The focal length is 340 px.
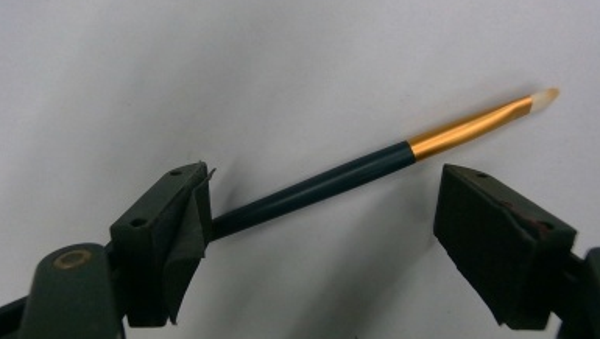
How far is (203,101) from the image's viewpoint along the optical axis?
10.4cm

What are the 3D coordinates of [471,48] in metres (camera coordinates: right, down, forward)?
(0.050, -0.035, 0.099)

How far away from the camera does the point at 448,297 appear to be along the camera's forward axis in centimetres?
10.8

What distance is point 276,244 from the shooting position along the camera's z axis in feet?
0.353

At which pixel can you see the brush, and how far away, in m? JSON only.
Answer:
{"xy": [367, 170], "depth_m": 0.102}

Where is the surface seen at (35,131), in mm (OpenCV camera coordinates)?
(-86, -12, 106)

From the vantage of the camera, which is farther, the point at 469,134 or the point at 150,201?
the point at 469,134

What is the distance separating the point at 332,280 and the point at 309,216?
0.073ft

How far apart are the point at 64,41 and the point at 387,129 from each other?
10.4cm

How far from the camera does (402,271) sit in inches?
4.22

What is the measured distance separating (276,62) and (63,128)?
0.236ft

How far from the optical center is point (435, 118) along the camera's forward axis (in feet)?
0.335

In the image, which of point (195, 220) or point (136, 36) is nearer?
point (195, 220)

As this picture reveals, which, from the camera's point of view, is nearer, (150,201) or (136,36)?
(150,201)

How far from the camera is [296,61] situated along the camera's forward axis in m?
0.101

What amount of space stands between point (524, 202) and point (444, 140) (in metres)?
0.033

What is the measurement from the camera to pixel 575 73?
0.099m

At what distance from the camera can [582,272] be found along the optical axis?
0.203 feet
